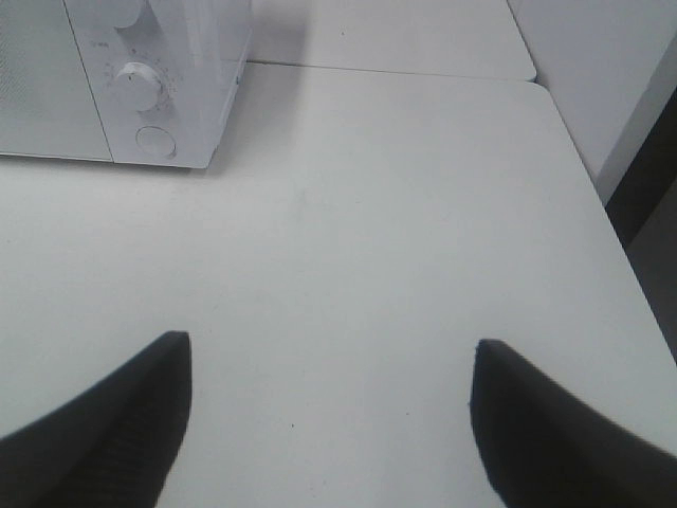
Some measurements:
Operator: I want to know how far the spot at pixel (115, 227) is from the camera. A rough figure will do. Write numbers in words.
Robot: Forty-eight centimetres
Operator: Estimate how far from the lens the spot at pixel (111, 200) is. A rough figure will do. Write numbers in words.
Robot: Fifty centimetres
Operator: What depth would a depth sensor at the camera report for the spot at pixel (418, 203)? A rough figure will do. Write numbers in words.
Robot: Fifty-two centimetres
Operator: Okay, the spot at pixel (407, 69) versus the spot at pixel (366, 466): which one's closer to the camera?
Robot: The spot at pixel (366, 466)
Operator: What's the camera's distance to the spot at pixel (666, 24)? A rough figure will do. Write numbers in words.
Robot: Forty-six centimetres
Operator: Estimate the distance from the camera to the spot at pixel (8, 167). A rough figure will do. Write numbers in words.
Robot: Fifty-three centimetres
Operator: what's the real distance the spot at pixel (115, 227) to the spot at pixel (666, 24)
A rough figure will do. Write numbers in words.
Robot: Fifty-one centimetres
